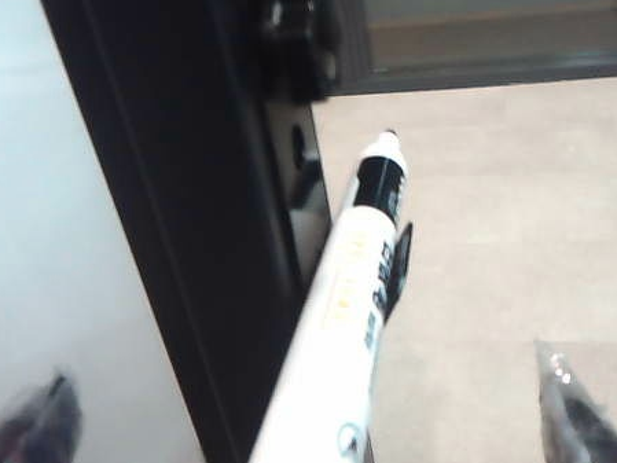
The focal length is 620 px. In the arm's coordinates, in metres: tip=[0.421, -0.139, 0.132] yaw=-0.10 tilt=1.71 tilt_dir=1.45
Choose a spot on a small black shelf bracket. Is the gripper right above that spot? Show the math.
Small black shelf bracket: pixel (399, 256)
Going straight down, the gripper lands at: (306, 384)
Offset right in the picture ≈ 0.015 m
Offset up in the picture ≈ 0.036 m
Picture right, in the arm's axes = (cos(yaw), sin(yaw)) = (cos(-0.10), sin(-0.10)) = (0.995, -0.100)
Picture up, in the arm's axes = (-sin(yaw), cos(yaw)) = (0.100, 0.995)
Move = offset right * picture right + offset up * picture up = 0.015 * (0.995, -0.100) + 0.036 * (0.100, 0.995) = (0.019, 0.034) m
New position = tip + move = (0.421, -0.139) + (0.019, 0.034) = (0.440, -0.105) m
Length of the move = sqrt(0.019^2 + 0.034^2) = 0.039 m
Lined up (within 0.02 m)? 0.039 >= 0.02, so no
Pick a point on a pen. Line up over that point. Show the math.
Pen: pixel (360, 253)
Going straight down, the gripper lands at: (306, 384)
Offset right in the picture ≈ 0.007 m
Offset up in the picture ≈ 0.031 m
Picture right, in the arm's axes = (cos(yaw), sin(yaw)) = (cos(-0.10), sin(-0.10)) = (0.995, -0.100)
Picture up, in the arm's axes = (-sin(yaw), cos(yaw)) = (0.100, 0.995)
Move = offset right * picture right + offset up * picture up = 0.007 * (0.995, -0.100) + 0.031 * (0.100, 0.995) = (0.010, 0.030) m
New position = tip + move = (0.421, -0.139) + (0.010, 0.030) = (0.431, -0.109) m
Length of the move = sqrt(0.010^2 + 0.030^2) = 0.032 m
Lined up to begin with (within 0.02 m)? 0.032 >= 0.02, so no
